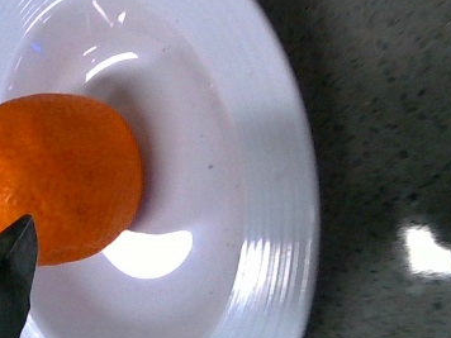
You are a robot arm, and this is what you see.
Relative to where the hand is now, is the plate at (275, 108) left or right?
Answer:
Hmm, right.
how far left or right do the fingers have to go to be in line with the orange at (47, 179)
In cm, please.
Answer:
Best guess: 5.9 cm left.
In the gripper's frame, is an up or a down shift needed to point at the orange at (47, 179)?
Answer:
Move the gripper down.
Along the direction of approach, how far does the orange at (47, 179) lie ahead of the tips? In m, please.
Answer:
About 0.066 m, forward only.
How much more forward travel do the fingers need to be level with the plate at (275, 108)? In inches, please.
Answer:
2.2 in.
